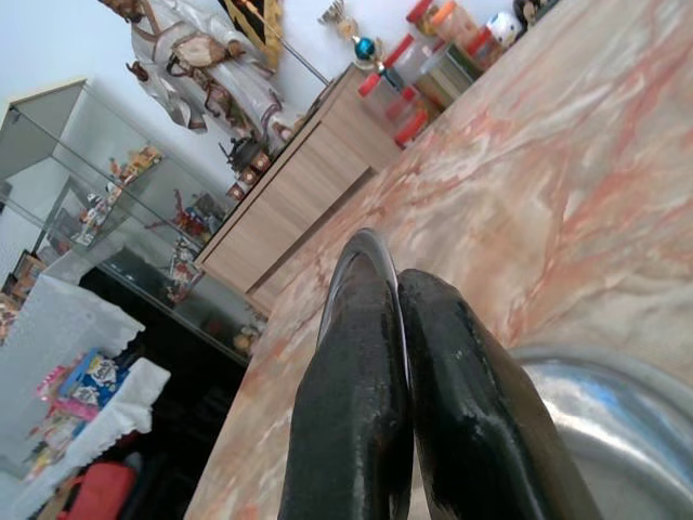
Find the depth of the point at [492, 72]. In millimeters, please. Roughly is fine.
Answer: 692 mm
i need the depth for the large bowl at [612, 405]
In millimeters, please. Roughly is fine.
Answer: 186 mm
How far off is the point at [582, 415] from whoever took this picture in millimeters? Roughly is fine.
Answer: 194 mm
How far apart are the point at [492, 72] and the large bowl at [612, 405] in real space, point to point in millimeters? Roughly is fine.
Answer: 629 mm
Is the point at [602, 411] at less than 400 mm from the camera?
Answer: yes
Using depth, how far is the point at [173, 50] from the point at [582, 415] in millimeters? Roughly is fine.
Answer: 1348 mm
